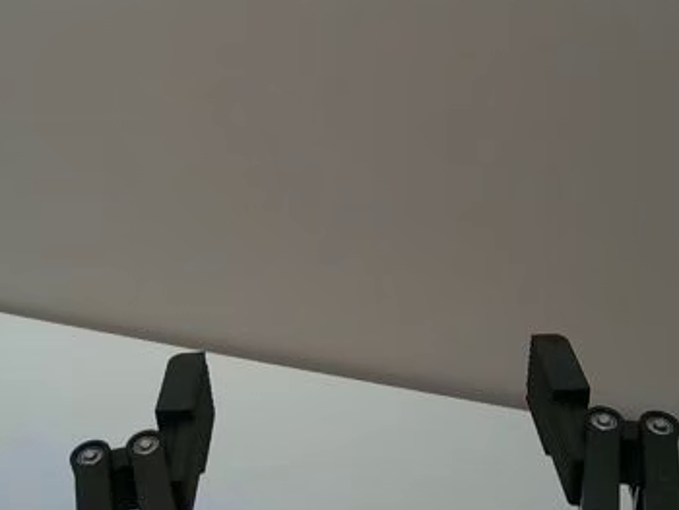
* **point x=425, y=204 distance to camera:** 0.46 m
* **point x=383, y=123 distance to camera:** 0.45 m
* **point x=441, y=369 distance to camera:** 0.50 m
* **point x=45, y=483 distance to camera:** 0.42 m
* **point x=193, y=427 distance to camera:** 0.15 m
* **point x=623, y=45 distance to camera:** 0.40 m
